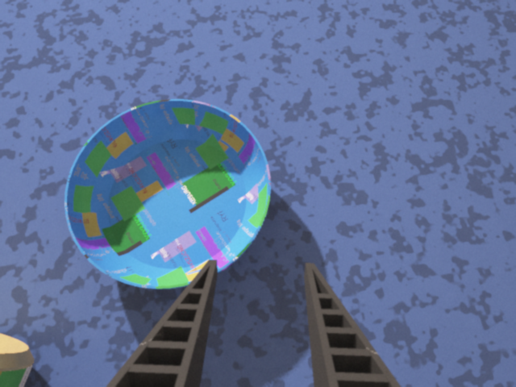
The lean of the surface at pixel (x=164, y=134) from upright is 47 deg.
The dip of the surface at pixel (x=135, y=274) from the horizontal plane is 54 deg.
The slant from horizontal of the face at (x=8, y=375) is 86 deg.
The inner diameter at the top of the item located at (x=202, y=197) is 0.099 metres.
